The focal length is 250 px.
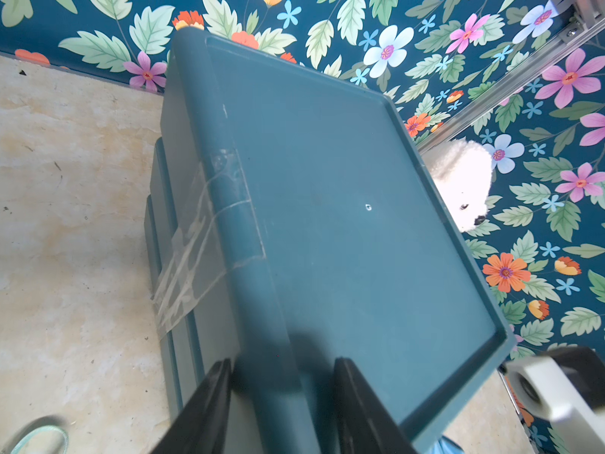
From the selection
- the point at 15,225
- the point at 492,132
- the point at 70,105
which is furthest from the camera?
the point at 492,132

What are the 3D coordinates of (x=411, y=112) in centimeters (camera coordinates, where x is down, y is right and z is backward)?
(-25.9, 26.0, -63.6)

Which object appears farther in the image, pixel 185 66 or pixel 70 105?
pixel 70 105

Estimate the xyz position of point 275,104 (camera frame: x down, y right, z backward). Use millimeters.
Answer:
(-66, -16, -147)

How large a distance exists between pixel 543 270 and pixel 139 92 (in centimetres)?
85.7

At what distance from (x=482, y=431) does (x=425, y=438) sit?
0.532 metres

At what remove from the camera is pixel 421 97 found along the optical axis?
601mm

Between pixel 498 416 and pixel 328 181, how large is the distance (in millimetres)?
644

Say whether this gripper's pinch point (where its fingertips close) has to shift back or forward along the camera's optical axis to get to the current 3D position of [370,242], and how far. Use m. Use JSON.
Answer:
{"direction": "forward", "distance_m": 0.051}

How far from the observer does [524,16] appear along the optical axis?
49.5cm

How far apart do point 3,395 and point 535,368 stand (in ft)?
1.265

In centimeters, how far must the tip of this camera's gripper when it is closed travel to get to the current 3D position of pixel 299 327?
1.7

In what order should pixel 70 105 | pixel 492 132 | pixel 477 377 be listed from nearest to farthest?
1. pixel 477 377
2. pixel 70 105
3. pixel 492 132

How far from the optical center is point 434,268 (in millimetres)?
172

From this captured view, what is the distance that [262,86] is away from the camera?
0.147m

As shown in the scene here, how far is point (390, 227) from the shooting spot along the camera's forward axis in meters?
0.163

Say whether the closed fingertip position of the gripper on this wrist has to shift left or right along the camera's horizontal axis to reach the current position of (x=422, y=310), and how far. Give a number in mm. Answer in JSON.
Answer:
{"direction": "right", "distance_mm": 74}

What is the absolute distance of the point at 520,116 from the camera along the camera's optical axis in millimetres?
623

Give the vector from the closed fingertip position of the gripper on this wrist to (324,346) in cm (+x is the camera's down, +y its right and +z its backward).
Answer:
(-0.8, 1.5, -0.3)

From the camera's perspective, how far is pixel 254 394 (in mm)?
74

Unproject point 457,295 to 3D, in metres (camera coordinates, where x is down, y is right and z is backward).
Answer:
(0.042, 0.102, -0.175)

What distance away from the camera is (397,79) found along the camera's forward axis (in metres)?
0.533

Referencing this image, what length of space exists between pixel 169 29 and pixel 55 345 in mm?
371

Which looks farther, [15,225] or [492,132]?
[492,132]

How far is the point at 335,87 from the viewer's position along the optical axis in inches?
7.92

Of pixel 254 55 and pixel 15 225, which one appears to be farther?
pixel 15 225

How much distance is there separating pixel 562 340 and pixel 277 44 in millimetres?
799
